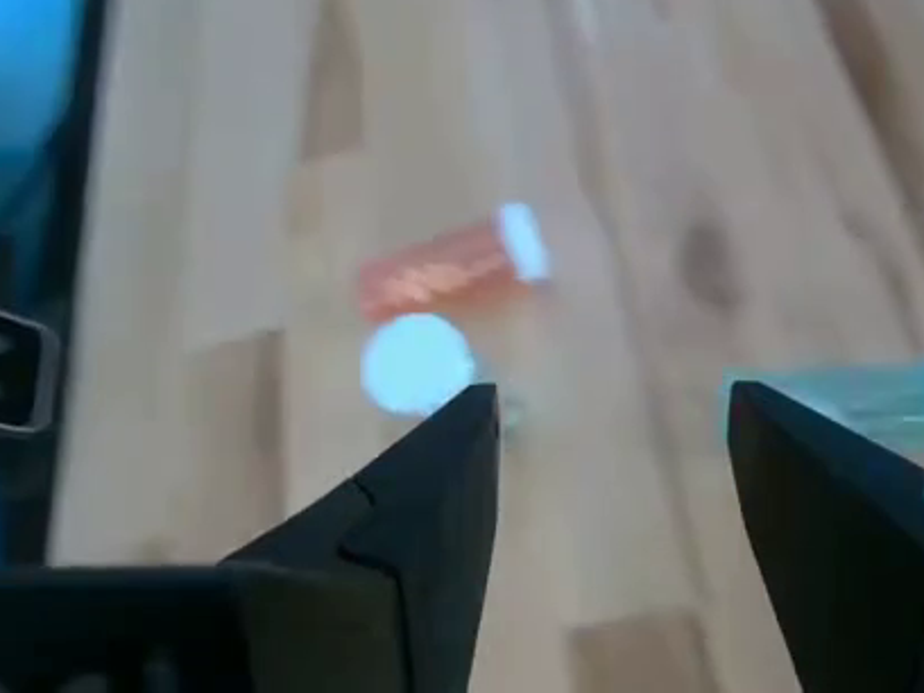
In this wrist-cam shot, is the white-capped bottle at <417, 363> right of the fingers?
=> Nope
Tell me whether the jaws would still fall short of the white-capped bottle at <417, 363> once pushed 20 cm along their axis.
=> Nope
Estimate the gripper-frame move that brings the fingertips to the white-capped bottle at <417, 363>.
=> 4.6 cm left / 2.8 cm down / 7.2 cm forward
